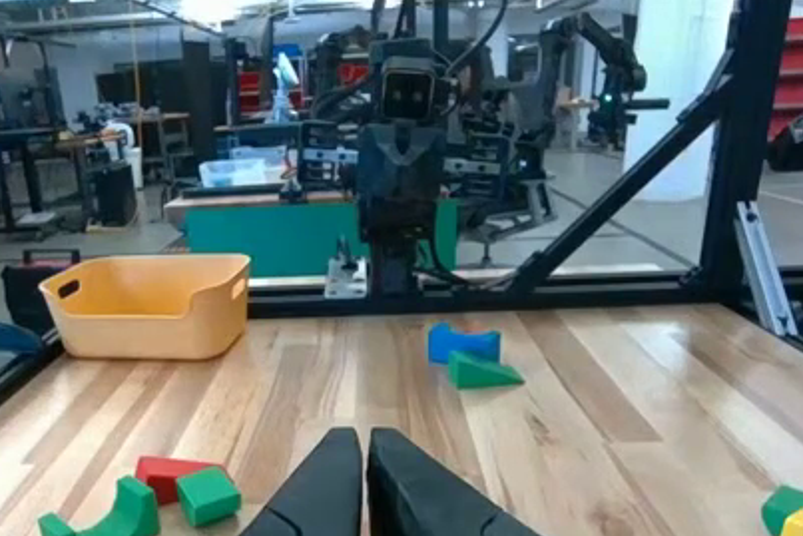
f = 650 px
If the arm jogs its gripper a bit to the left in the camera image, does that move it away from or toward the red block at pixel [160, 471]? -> toward
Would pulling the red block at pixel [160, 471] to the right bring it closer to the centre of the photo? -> yes
